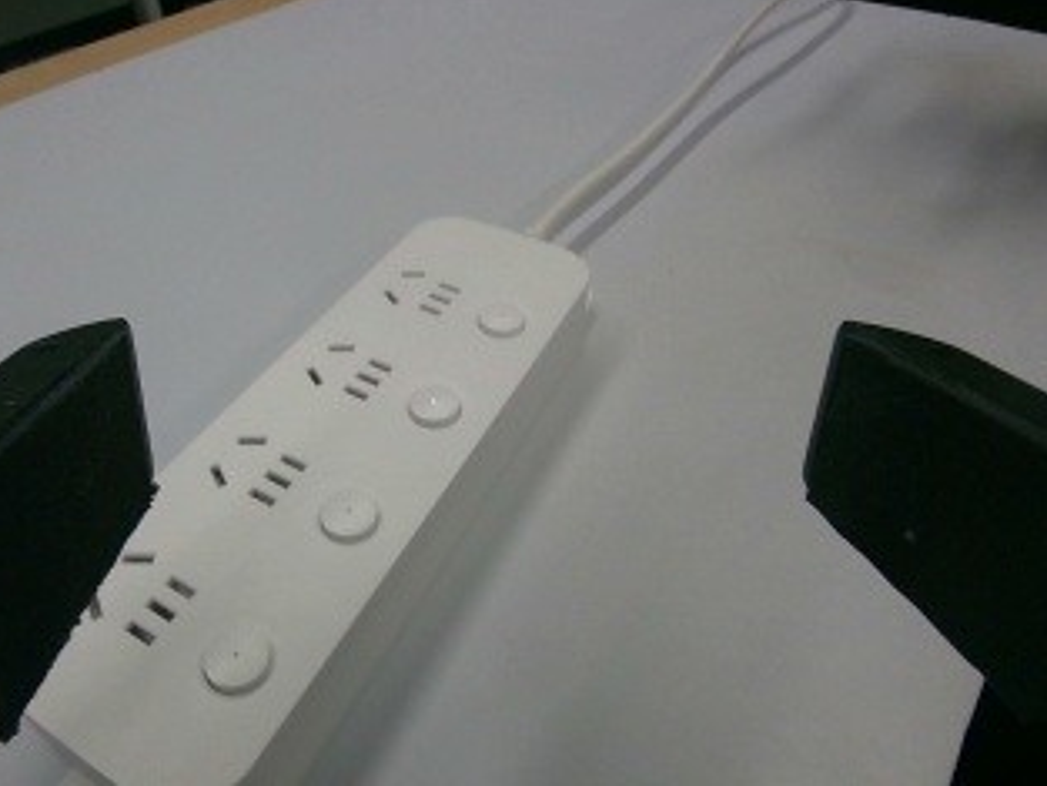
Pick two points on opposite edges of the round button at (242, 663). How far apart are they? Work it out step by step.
Actual size ≈ 1.2 cm
Edge pixels: (219, 640), (259, 680)
Size in pixels = sqrt((259 - 219)^2 + (680 - 640)^2) = 57 px
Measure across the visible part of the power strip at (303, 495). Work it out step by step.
Actual size ≈ 7.1 cm
Edge pixels: (206, 433), (431, 577)
Size in pixels = sqrt((431 - 206)^2 + (577 - 433)^2) = 267 px
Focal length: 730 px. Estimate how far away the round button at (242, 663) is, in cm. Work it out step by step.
Depth = focal length * actual size / size in pixels = 730 * 1.2 / 57 = 15.4 cm
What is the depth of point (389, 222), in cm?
32.5
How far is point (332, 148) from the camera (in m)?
0.377
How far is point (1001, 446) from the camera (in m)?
0.067
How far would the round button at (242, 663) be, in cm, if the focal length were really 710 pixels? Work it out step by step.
Depth = focal length * actual size / size in pixels = 710 * 1.2 / 57 = 14.9 cm
